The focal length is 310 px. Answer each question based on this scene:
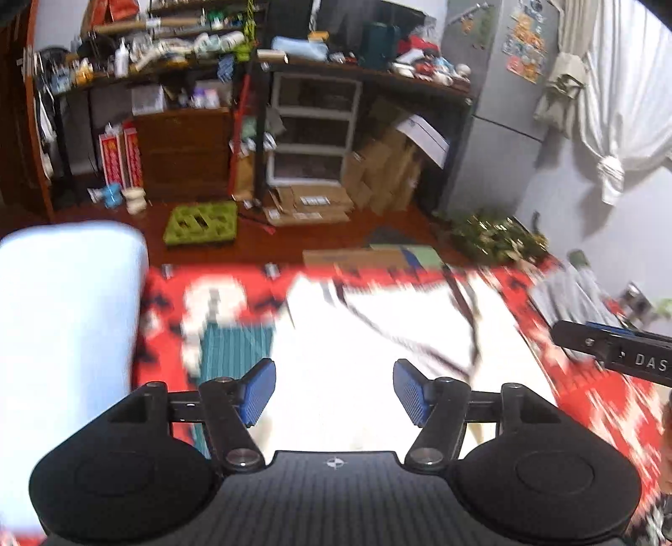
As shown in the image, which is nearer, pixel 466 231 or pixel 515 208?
pixel 466 231

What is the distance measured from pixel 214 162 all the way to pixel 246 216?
324 mm

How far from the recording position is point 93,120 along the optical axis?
4.172 feet

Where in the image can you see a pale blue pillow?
[63, 336]

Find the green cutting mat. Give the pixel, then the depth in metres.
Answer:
(235,349), 0.277 metres

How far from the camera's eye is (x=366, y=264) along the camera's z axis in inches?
47.83

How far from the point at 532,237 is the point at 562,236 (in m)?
0.18

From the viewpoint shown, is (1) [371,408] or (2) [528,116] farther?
(2) [528,116]

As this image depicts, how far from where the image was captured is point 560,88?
91.4cm

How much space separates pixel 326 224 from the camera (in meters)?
1.40

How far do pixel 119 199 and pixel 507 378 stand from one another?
1816mm

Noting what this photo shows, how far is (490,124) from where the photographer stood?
3.970 ft

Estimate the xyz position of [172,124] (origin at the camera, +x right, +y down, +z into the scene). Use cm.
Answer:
(-76.2, -78.6, 115.9)

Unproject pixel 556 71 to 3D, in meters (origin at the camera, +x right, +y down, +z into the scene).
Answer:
(1.023, -1.032, 0.893)

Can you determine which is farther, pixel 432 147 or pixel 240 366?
pixel 432 147

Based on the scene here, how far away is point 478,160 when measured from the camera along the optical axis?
134.7cm

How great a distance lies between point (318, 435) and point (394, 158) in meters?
1.42

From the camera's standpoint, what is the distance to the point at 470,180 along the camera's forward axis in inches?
56.10

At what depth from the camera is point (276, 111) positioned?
53.87 inches

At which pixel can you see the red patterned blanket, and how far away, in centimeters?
(168, 294), 31.3 centimeters
